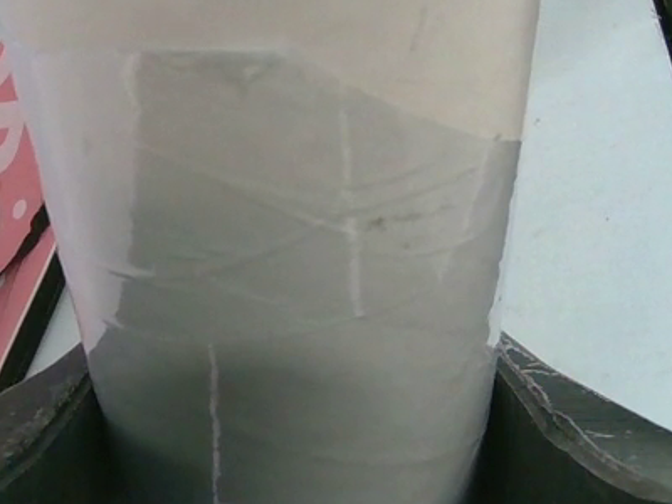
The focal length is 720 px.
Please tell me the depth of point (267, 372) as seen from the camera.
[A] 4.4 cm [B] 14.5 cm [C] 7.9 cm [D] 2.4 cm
[C] 7.9 cm
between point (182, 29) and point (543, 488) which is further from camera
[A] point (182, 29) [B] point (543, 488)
[B] point (543, 488)
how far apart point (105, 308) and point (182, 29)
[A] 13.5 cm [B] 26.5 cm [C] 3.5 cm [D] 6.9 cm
[C] 3.5 cm
